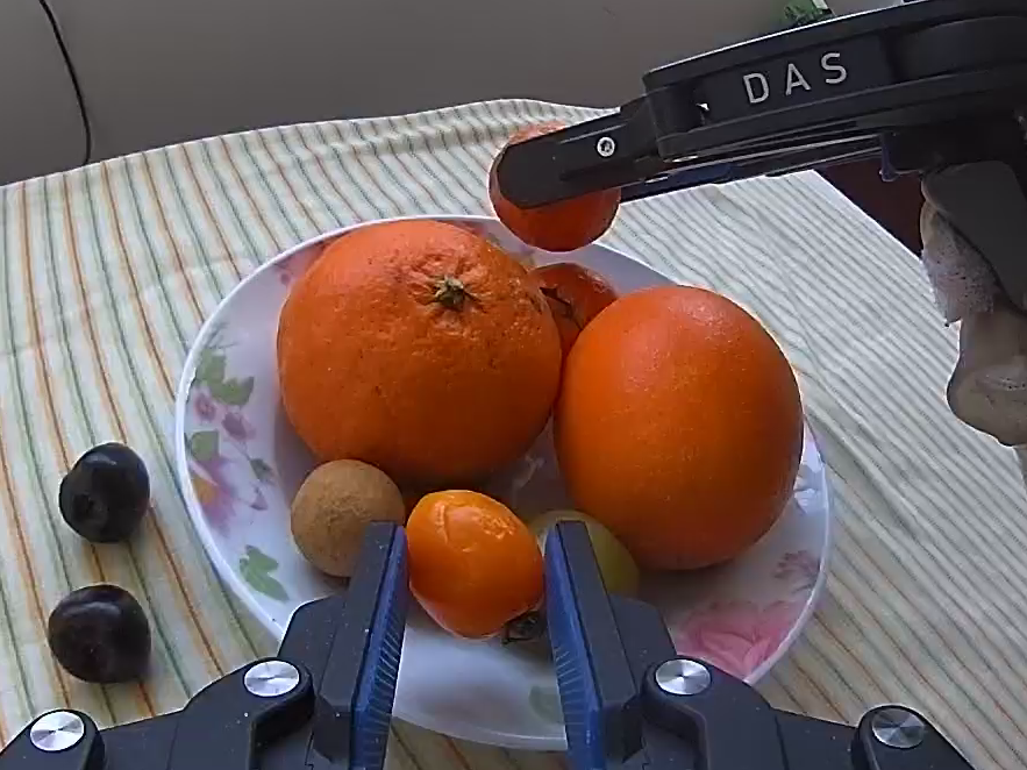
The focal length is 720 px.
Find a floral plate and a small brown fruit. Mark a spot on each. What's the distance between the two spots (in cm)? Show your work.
Floral plate: at (739, 612), depth ≈ 15.7 cm
Small brown fruit: at (346, 497), depth ≈ 14.3 cm
Difference across the image ≈ 9.6 cm
Depth difference = 15.7 - 14.3 = 1.4 cm
Distance = sqrt(difference across the image^2 + depth difference^2) = sqrt(9.6^2 + 1.4^2) = 9.7 cm
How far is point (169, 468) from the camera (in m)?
0.187
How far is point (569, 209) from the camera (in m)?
0.195
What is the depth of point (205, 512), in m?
0.142
